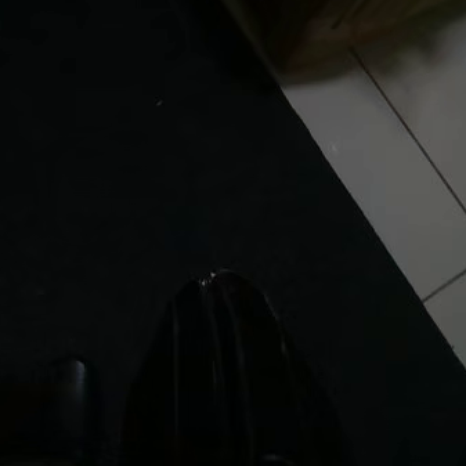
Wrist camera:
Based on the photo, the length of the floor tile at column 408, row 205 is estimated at 30.7 cm.
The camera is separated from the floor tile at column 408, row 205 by 69.3 cm.
